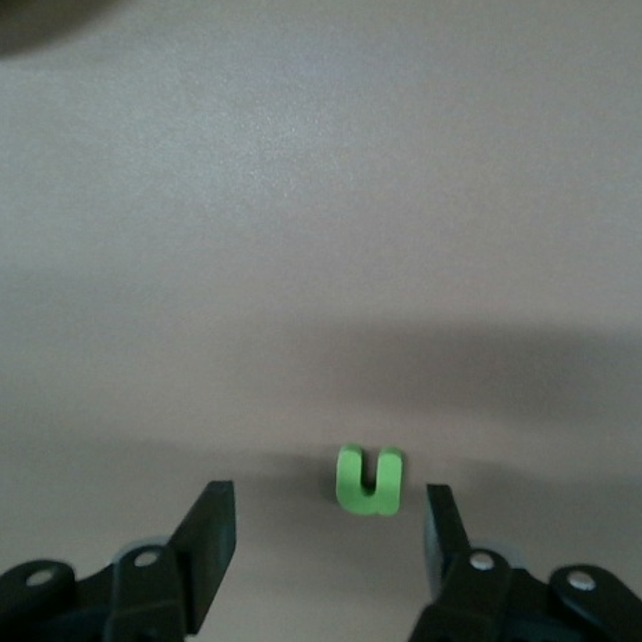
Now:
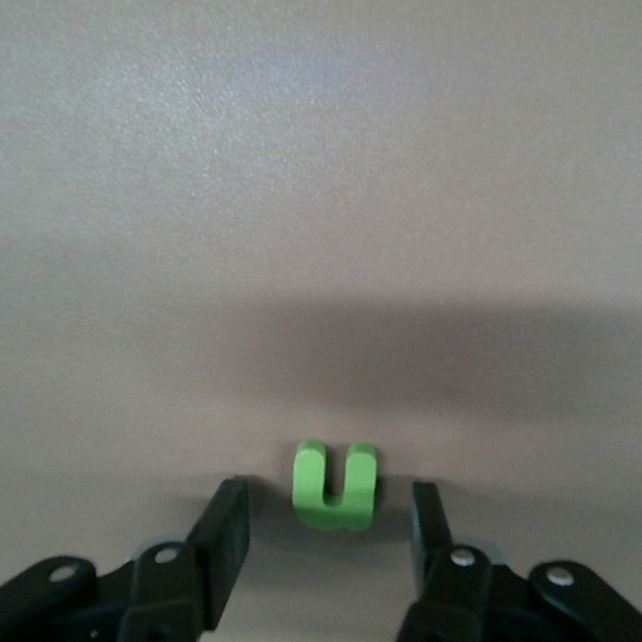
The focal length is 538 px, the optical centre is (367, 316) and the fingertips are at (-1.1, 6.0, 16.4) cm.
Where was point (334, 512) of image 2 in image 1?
[368, 499]
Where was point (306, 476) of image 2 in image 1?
[346, 469]
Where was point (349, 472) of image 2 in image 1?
[380, 467]
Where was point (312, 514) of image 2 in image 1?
[350, 500]
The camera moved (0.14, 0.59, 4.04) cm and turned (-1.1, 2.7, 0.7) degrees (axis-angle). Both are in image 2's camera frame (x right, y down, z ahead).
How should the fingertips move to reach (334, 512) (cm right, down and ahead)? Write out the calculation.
Same point in image 1: (368, 499)
Lens distortion: small
With the camera's turn undone = (368, 499) rotated by (1.1, -2.7, -0.7) degrees = (345, 488)
Parallax in y = 488 − 512 = -24 px
Pixels from centre = 488 − 316 = 172 px
Depth = (focal length × move down − pixels from centre × move ahead) / parallax = (538 × 0.59 − 172 × 4.04) / (-24) = (317.42 − 694.88) / (-24) = -377.46 / (-24) = 15.7 cm
Right of the camera = (x − centre x) × depth / focal length = (334 − 367) × 15.7 / 538 = -1.0 cm
Down from the camera = (y − centre y) × depth / focal length = (512 − 316) × 15.7 / 538 = 5.7 cm
From the fingertips = (right, down, depth) − fingertips = (-1.0, 5.7, 15.7) − (-1.1, 6.0, 16.4) = (0.1, -0.3, -0.7) cm
Would the fingertips close on that exact spot? yes
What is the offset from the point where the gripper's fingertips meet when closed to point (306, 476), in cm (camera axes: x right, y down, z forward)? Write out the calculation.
Same point in image 1: (346, 469)
Lens distortion: small
With the camera's turn undone = (346, 469) rotated by (1.1, -2.7, -0.7) degrees = (323, 459)
Parallax in x = 323 − 306 = 17 px
Pixels from centre = 323 − 367 = -44 px
Depth = (focal length × move right − pixels from centre × move ahead) / parallax = (538 × 0.14 − (-44) × 4.04) / 17 = (75.32 − (-177.76)) / 17 = 253.08 / 17 = 14.9 cm
Right of the camera = (x − centre x) × depth / focal length = (306 − 367) × 14.9 / 538 = -1.7 cm
Down from the camera = (y − centre y) × depth / focal length = (476 − 316) × 14.9 / 538 = 4.4 cm
From the fingertips = (right, down, depth) − fingertips = (-1.7, 4.4, 14.9) − (-1.1, 6.0, 16.4) = (-0.6, -1.6, -1.5) cm
Would the fingertips close on that exact spot? maybe
